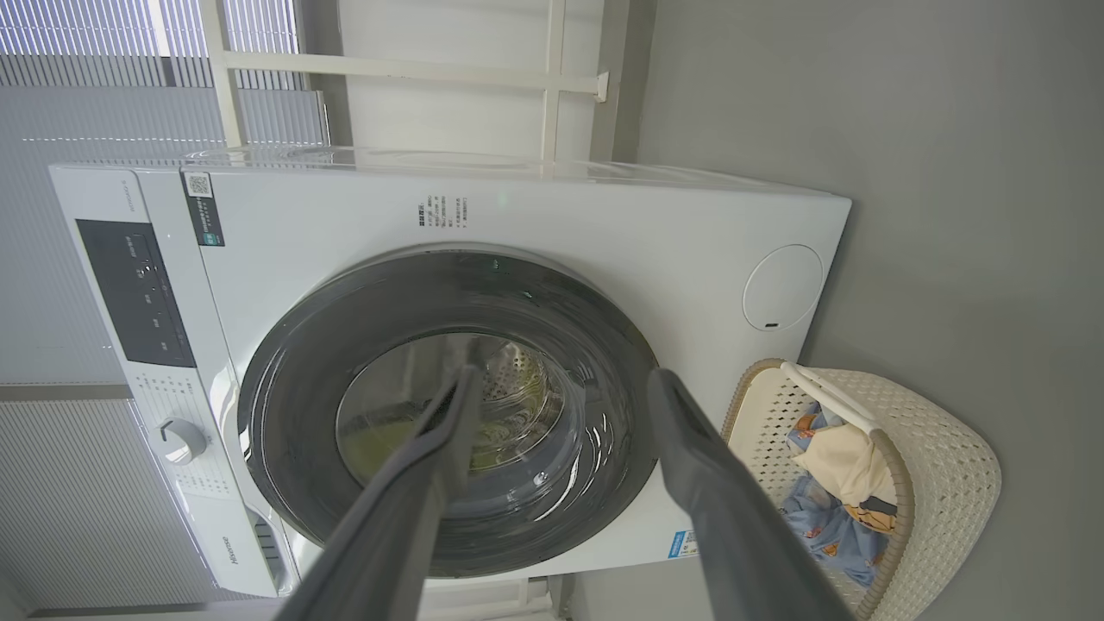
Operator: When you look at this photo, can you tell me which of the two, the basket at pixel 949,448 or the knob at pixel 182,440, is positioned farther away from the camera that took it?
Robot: The knob
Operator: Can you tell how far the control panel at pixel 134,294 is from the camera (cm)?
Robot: Approximately 38.3 centimeters
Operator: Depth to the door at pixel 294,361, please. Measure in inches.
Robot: Approximately 15.3 inches
